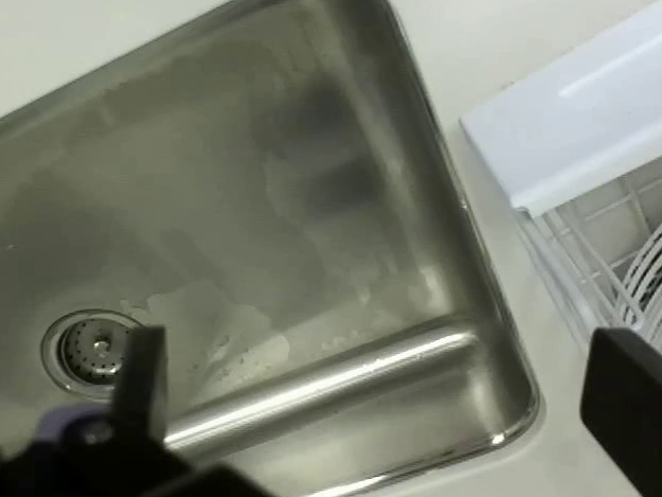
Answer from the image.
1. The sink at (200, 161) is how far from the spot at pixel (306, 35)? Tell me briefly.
5.2 inches
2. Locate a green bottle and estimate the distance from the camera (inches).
I can't tell, because I don't see any green bottle.
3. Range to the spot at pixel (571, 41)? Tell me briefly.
18.2 inches, roughly.
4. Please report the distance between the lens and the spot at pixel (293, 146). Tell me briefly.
Somewhere near 24.6 inches.
